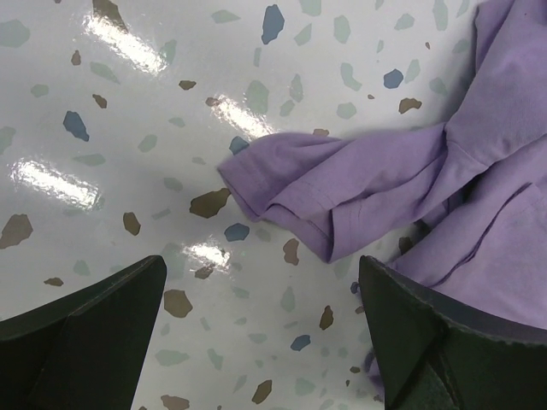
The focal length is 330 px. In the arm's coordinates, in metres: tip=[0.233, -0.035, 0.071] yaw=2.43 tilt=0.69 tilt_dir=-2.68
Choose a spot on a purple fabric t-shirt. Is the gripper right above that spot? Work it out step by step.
Purple fabric t-shirt: at (338, 192)
Going straight down, the gripper lands at: (233, 226)
Offset right in the image: about 0.061 m
Offset up in the image: about 0.021 m
Image right, in the arm's axes = (cos(yaw), sin(yaw)) = (cos(2.43), sin(2.43)) = (-0.757, 0.653)
Image up, in the arm's axes = (-sin(yaw), cos(yaw)) = (-0.653, -0.757)
Move = offset right * image right + offset up * image up = 0.061 * (-0.757, 0.653) + 0.021 * (-0.653, -0.757) = (-0.060, 0.024) m
Goal = tip + move = (0.233, -0.035) + (-0.060, 0.024) = (0.173, -0.011) m
Distance to move = sqrt((-0.060)^2 + 0.024^2) = 0.065 m
Lined up (within 0.02 m)? 0.065 >= 0.02, so no
